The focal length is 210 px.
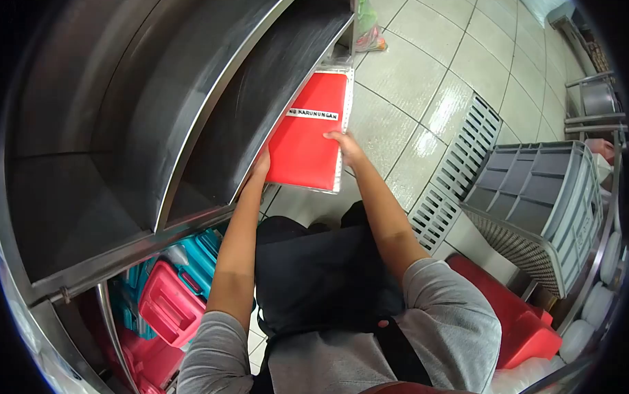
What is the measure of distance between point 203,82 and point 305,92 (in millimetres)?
377

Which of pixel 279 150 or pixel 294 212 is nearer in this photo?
pixel 279 150

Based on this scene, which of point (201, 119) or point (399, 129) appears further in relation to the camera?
point (399, 129)

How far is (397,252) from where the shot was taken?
0.337 meters

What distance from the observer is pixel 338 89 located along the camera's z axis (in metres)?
0.495

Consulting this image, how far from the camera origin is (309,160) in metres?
0.526

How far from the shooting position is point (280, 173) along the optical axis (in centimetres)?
54.1

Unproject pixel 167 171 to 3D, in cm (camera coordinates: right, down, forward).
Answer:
(-16.7, -2.9, 19.6)

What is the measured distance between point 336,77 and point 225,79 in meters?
0.394

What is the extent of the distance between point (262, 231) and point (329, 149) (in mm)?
258

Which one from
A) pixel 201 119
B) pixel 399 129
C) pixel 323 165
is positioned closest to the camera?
pixel 201 119

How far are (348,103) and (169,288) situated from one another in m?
0.610

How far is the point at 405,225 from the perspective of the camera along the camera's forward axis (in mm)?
388

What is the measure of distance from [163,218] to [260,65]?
0.355 metres

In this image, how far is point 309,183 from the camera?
533 mm

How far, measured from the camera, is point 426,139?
2.216 ft

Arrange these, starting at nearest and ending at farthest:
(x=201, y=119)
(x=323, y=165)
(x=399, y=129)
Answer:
(x=201, y=119), (x=323, y=165), (x=399, y=129)

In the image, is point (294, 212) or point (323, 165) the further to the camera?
point (294, 212)

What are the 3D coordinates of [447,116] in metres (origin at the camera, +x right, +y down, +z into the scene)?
(0.509, -0.307, 0.651)

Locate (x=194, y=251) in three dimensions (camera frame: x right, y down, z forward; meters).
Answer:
(-0.253, 0.115, 0.381)

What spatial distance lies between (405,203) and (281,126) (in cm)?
50.9

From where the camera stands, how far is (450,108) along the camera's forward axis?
25.24 inches

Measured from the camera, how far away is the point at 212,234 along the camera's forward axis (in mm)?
418
